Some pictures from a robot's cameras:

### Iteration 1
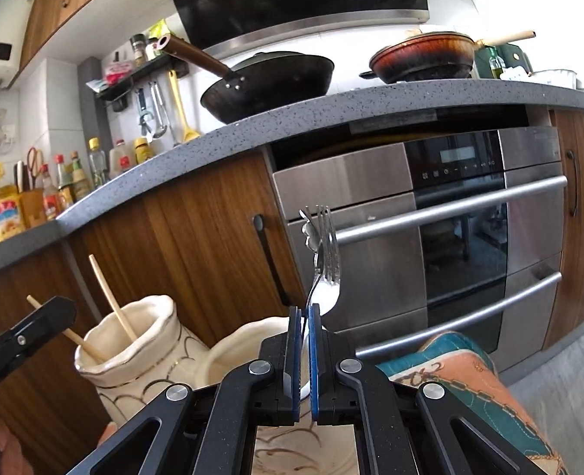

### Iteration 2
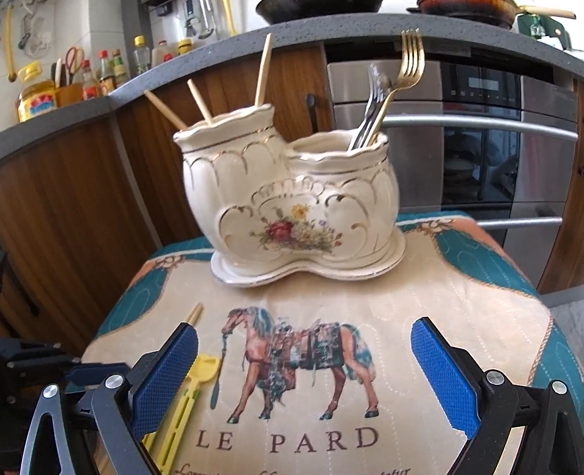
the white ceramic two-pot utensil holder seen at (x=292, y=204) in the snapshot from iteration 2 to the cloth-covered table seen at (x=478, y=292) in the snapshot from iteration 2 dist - 6.7 inches
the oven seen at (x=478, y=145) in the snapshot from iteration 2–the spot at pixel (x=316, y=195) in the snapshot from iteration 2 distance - 17.2 inches
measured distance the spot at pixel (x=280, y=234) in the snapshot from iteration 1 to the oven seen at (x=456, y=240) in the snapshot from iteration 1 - 11.7 inches
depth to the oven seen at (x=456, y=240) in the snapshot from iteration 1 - 15.5 inches
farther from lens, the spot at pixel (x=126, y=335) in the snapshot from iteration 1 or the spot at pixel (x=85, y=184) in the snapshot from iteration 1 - the spot at pixel (x=85, y=184) in the snapshot from iteration 1
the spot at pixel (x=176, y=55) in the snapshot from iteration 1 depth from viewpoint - 13.2 inches
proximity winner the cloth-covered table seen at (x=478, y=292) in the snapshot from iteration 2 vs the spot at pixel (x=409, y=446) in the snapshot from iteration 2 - the spot at pixel (x=409, y=446) in the snapshot from iteration 2
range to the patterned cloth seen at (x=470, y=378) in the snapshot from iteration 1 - 7.0 inches
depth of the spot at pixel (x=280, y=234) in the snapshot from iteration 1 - 15.9 inches
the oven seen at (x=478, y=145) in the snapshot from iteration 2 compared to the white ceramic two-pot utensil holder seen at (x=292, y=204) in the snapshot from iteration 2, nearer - the white ceramic two-pot utensil holder
